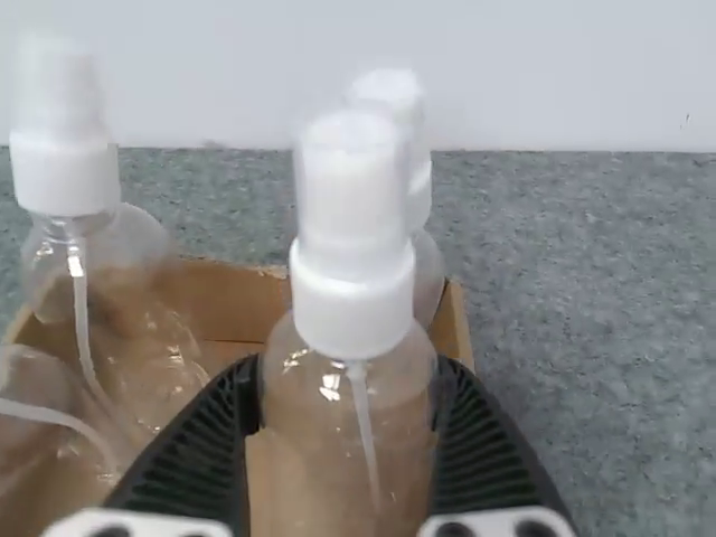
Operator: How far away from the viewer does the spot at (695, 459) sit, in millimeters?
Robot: About 209 millimeters.
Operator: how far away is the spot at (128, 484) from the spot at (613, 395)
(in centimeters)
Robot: About 21.0 centimeters.
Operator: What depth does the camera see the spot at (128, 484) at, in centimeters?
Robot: About 8.1 centimeters.
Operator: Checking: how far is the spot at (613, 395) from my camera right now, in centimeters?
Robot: About 22.8 centimeters.
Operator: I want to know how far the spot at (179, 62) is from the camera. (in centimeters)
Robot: About 29.5 centimeters.
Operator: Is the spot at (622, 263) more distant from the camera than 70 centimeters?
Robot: No.
